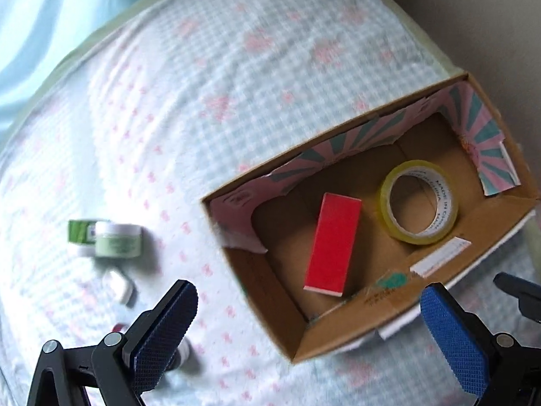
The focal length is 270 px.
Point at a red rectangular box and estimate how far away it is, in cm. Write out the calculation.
Location: (332, 246)
Opposite edges: (322, 293), (344, 195)
Size in the image = sqrt((344 - 322)**2 + (293 - 195)**2) = 100 px
Real size ~ 10.5 cm
Distance from the camera = focal length * real size / size in the image = 270 * 10.5 / 100 = 28.4 cm
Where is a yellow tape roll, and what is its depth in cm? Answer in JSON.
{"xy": [418, 202], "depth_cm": 31.7}
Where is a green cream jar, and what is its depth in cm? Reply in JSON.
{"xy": [119, 240], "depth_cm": 27.0}
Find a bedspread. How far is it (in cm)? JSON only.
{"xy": [223, 73], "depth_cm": 34.0}
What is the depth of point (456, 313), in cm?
8.2
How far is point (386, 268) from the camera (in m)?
0.309
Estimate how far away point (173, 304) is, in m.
0.088
